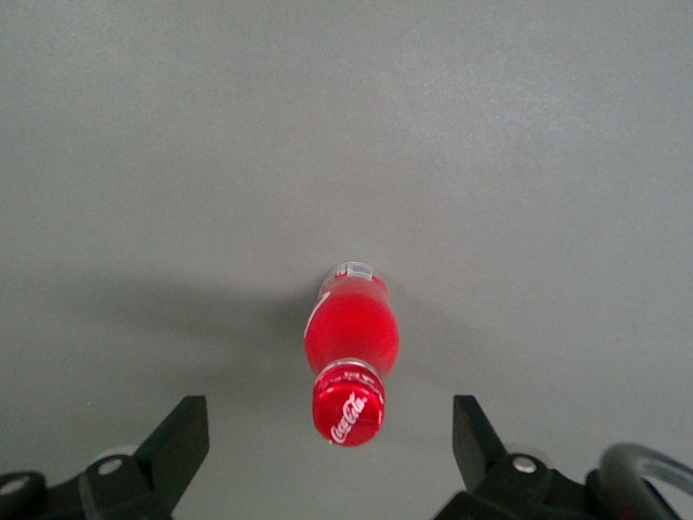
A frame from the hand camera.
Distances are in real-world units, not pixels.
<question>how far away is point (327,156) from point (285,290)</question>
<answer>10.6 cm</answer>
<question>Estimate the true distance between point (50,236) and point (354,434).</question>
<answer>29.6 cm</answer>
<question>What is the distance between point (593,62) and point (636,193), measured point to point?</question>
<answer>10.2 cm</answer>
<question>Range to point (50,236)?</question>
<answer>31.1 cm</answer>
<question>Depth of point (158,117) minus depth of point (354,434)?</question>
<answer>16.2 cm</answer>
<question>Estimate depth: point (593,62).</question>
<answer>29.8 cm</answer>
